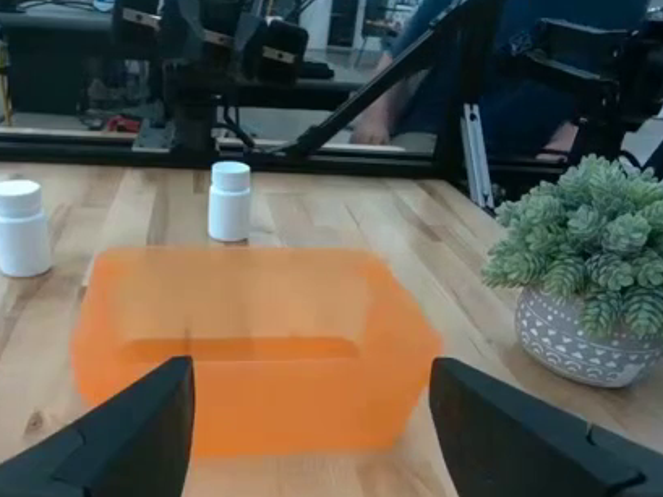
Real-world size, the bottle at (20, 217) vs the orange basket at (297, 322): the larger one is the orange basket.
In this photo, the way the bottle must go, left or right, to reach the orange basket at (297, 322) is right.
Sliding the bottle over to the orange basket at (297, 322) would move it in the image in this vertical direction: down.
